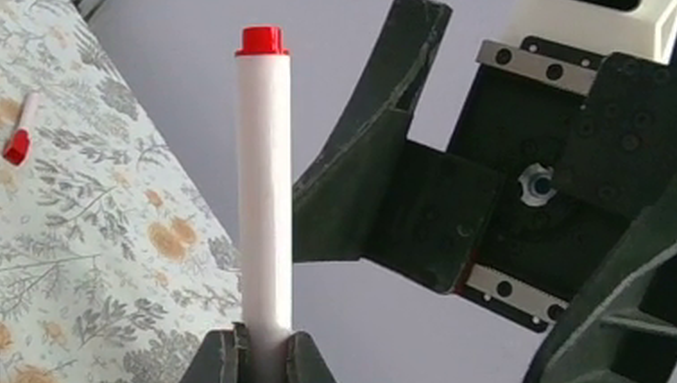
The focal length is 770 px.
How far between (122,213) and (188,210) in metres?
0.10

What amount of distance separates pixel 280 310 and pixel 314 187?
0.11 metres

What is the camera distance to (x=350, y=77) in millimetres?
788

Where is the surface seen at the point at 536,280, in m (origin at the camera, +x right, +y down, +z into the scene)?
(0.073, 0.033, 0.291)

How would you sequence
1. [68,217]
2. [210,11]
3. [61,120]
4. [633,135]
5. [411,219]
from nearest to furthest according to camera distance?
1. [633,135]
2. [411,219]
3. [68,217]
4. [61,120]
5. [210,11]

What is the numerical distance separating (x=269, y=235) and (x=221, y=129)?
2.332 ft

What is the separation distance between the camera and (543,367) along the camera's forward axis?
0.19 metres

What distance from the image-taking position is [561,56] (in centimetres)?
28.8

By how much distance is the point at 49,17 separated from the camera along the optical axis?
76.8 centimetres

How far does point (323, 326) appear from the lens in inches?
30.98

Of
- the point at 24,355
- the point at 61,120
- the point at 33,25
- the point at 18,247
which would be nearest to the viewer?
the point at 24,355

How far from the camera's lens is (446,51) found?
2.476 feet

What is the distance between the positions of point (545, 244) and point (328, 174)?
9.1cm

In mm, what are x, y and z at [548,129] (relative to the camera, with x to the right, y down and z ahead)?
(77, -22, 294)

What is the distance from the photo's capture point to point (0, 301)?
43.7 centimetres

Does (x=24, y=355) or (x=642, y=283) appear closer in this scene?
(x=642, y=283)

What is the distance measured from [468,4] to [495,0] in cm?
2.5

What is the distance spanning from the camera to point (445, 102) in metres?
0.75

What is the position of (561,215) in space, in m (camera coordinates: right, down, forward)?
(0.080, 0.009, 0.286)

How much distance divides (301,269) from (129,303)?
0.924ft

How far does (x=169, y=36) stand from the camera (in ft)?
2.83

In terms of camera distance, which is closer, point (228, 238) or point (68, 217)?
point (68, 217)
